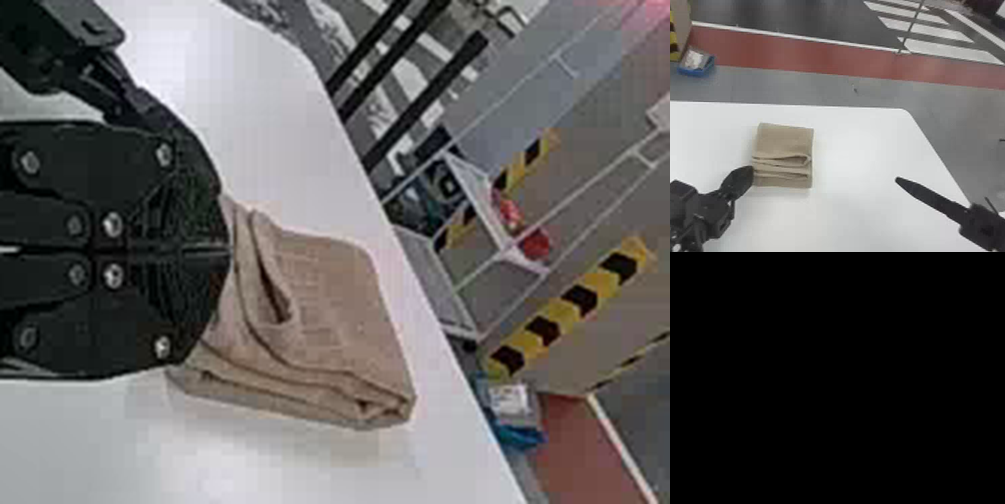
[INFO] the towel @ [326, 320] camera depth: 52.3 centimetres
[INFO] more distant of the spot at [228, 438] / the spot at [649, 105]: The spot at [649, 105]
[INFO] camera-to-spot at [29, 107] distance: 57.6 centimetres
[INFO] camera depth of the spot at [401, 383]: 52.2 centimetres
